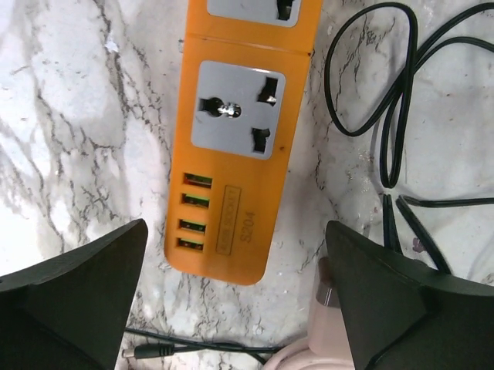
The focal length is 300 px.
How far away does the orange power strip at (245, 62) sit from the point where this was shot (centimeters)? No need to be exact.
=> 11
